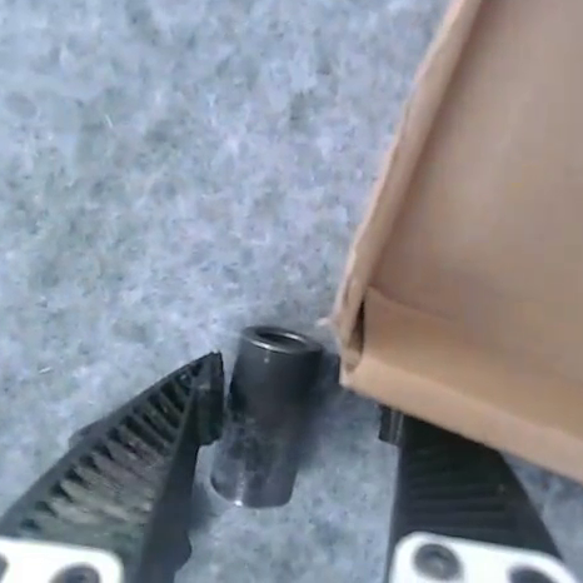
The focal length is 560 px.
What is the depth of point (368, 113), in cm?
12.2
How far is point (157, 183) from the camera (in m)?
0.131
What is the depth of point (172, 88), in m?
0.128
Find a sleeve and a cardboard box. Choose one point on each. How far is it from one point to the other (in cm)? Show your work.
Sleeve: pixel (267, 414), depth ≈ 11.6 cm
Cardboard box: pixel (514, 234), depth ≈ 12.0 cm
Offset in the image plane ≈ 6.4 cm
Depth offset = 12.0 − 11.6 = 0.4 cm
Total distance = √(offset in the image plane² + depth offset²) = √(6.4² + 0.4²) = 6.4 cm
